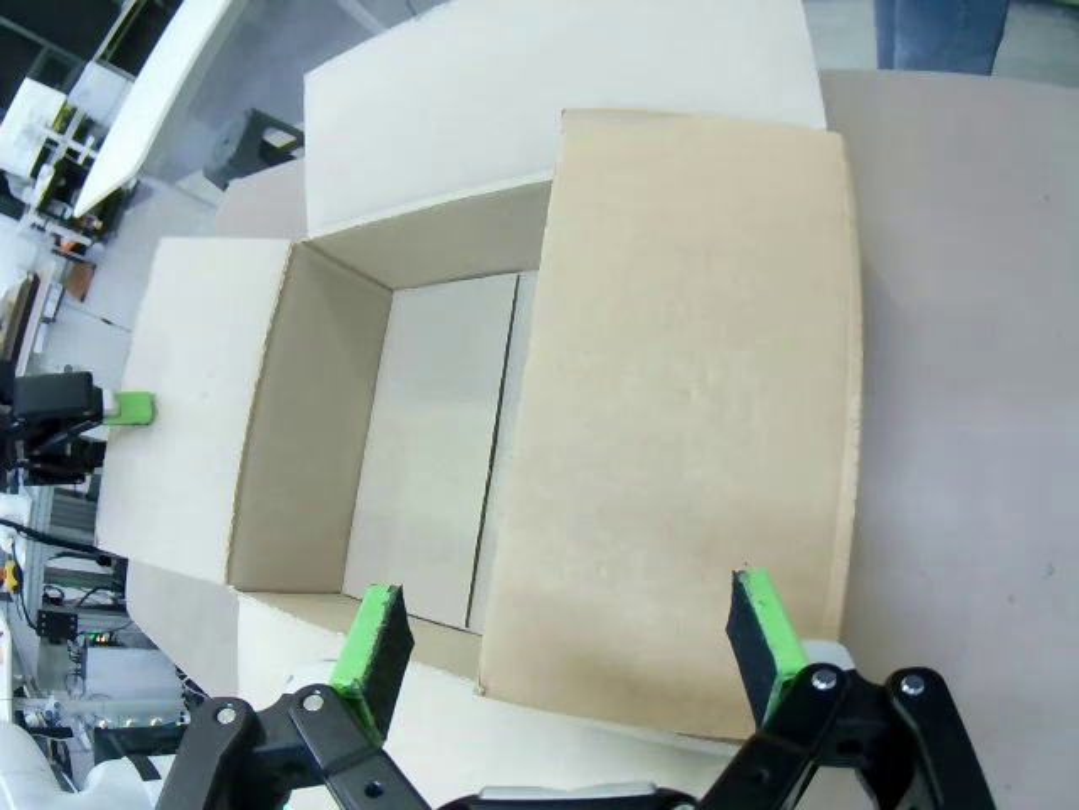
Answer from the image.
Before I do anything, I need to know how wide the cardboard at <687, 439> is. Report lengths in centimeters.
12.1cm
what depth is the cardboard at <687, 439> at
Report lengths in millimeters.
205mm
